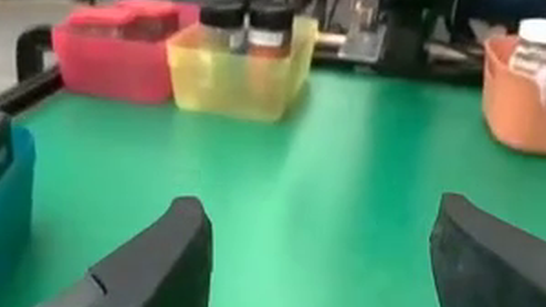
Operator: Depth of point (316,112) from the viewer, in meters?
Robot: 0.601 meters from the camera.
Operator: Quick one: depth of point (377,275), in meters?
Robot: Somewhere near 0.378 meters.
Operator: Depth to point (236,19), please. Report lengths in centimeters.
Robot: Roughly 57.9 centimeters from the viewpoint.
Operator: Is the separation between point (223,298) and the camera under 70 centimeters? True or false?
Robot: True.
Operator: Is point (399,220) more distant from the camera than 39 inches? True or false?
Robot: False.
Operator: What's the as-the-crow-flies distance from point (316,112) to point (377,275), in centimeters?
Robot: Around 25.3 centimeters, point to point.
